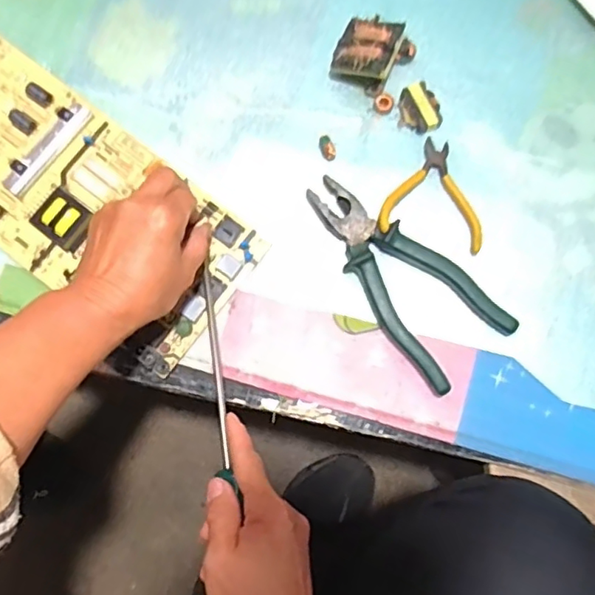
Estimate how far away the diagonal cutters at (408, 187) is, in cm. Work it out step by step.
Edge pixels: (428, 137), (474, 255)
True span across the line of sight ≈ 10.5 cm
Span in the image = √((474 - 428)² + (255 - 137)²) = 127 px
Focal length ≈ 580 px
Depth = focal length × true span / span in the image = 580 × 10.5 / 127 = 48.0 cm
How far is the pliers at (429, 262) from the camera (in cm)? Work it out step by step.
Edge pixels: (306, 192), (515, 331)
True span across the line of sight ≈ 20.5 cm
Span in the image = √((515 - 306)² + (331 - 192)²) = 251 px
Depth = focal length × true span / span in the image = 580 × 20.5 / 251 = 47.4 cm
